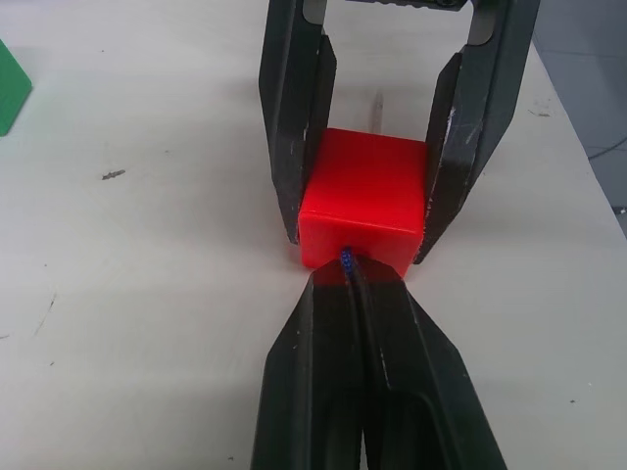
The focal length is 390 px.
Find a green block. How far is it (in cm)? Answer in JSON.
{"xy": [16, 85], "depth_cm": 16.4}
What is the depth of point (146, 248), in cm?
12.4
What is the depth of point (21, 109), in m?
0.166
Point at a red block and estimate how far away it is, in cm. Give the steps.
Pixel: (364, 195)
Opposite edges: (303, 196), (424, 207)
Size in the image = √((424 - 303)² + (207 - 196)²) = 121 px
True size ≈ 3.0 cm
Distance from the camera = focal length × true size / size in the image = 390 × 3.0 / 121 = 9.7 cm
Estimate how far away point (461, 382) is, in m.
0.060
